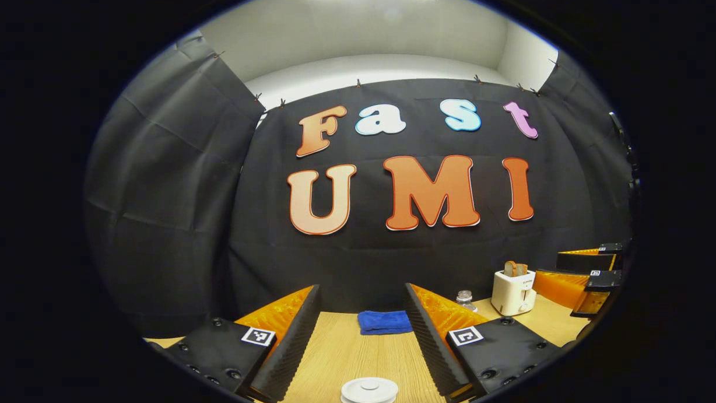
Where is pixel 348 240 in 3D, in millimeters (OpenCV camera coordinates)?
(-34, 166, 684)

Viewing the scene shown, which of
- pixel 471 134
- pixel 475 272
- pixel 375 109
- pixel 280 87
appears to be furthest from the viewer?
pixel 280 87

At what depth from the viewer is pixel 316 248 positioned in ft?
2.30

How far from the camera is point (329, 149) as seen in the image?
836 millimetres

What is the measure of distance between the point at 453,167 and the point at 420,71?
3.430 ft

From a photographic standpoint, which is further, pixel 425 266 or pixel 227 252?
pixel 227 252

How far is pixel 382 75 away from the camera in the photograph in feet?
3.48

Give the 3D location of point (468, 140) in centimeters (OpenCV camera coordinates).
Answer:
(48.8, -31.0, 68.4)

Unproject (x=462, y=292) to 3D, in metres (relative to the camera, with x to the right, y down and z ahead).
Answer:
(0.196, 0.193, 0.270)

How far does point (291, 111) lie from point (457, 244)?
120.0cm

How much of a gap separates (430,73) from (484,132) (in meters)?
0.79

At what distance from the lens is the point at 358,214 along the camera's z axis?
0.70 meters

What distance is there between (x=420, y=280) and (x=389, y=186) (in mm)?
419

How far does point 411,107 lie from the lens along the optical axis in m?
0.81

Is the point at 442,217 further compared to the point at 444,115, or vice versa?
the point at 444,115

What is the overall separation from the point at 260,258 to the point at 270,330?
802 millimetres

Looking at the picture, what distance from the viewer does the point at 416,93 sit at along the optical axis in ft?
2.74

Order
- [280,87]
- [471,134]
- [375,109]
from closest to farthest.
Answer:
[471,134], [375,109], [280,87]

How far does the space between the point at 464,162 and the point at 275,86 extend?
1.54m

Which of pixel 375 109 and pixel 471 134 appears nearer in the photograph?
pixel 471 134

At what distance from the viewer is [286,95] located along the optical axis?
115.3cm

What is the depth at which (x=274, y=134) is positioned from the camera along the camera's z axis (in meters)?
0.95

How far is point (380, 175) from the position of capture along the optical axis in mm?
729
